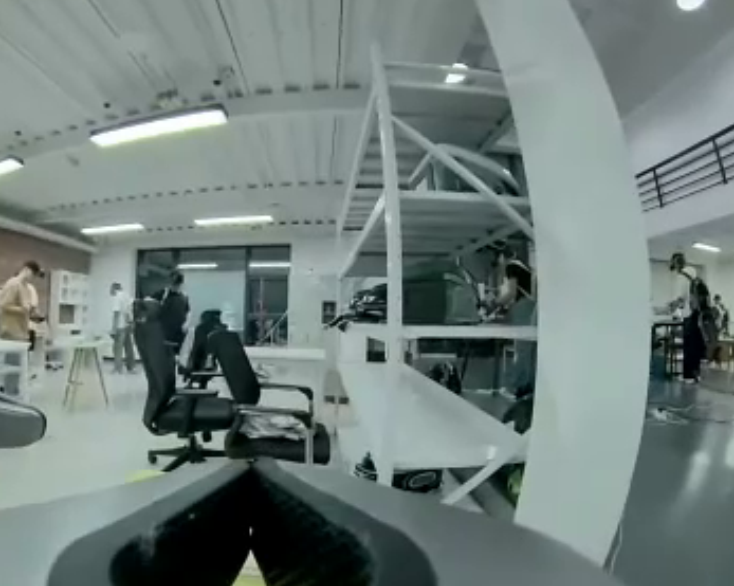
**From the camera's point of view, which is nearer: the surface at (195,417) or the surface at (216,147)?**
The surface at (195,417).

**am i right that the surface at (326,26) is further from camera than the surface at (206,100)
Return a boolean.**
False

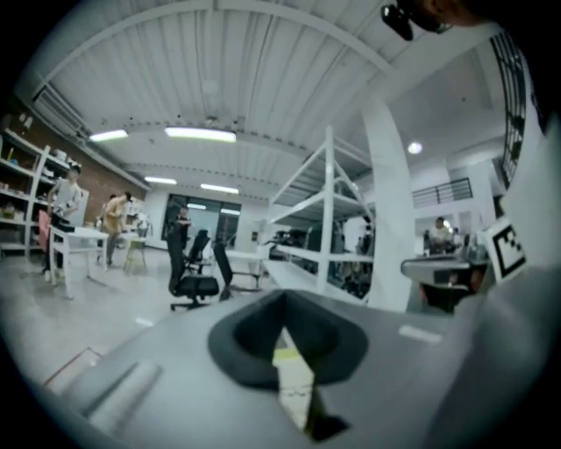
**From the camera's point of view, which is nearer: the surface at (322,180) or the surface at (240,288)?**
The surface at (240,288).

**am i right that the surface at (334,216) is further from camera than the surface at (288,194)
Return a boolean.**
False

